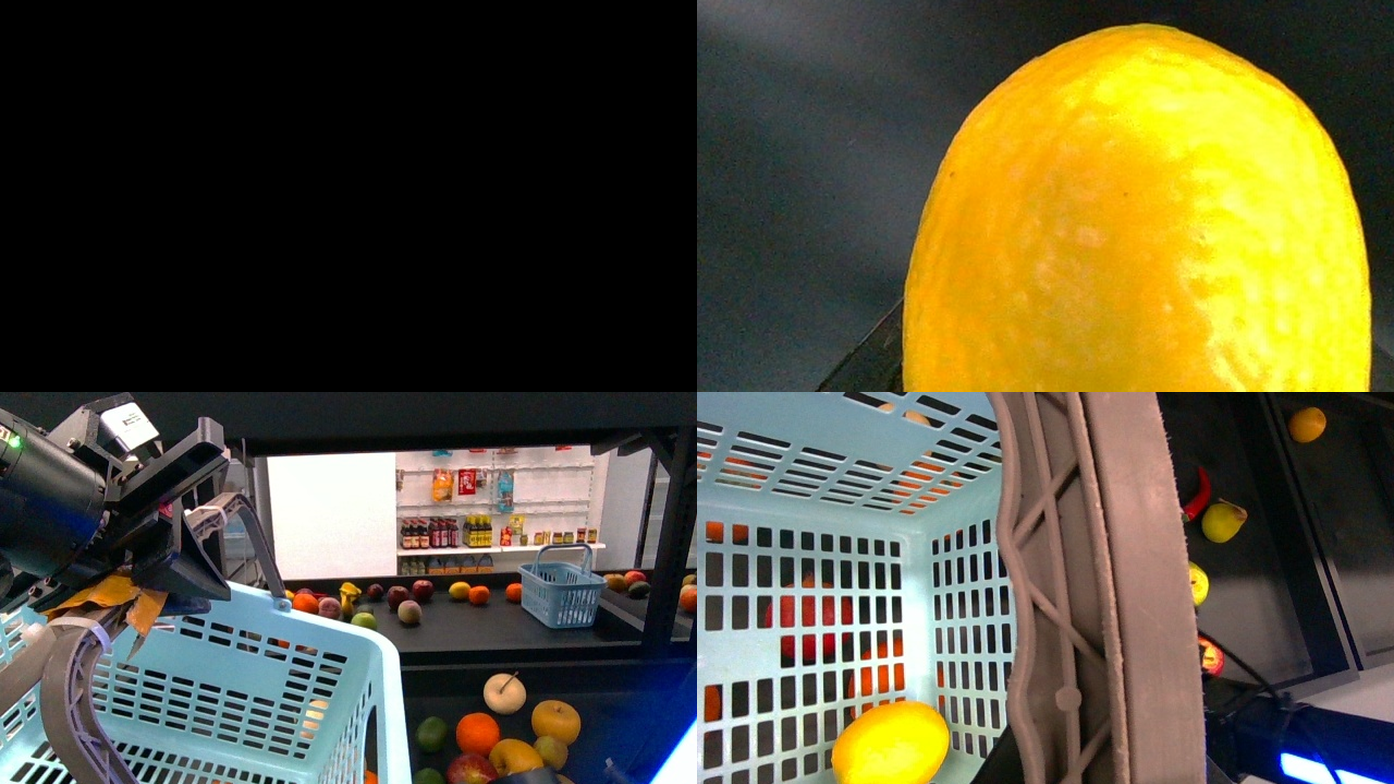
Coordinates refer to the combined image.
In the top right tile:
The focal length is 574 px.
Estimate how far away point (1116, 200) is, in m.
0.06
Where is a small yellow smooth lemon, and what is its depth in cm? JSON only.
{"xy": [1137, 270], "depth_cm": 6.0}
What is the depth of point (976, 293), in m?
0.06
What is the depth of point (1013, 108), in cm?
7.2
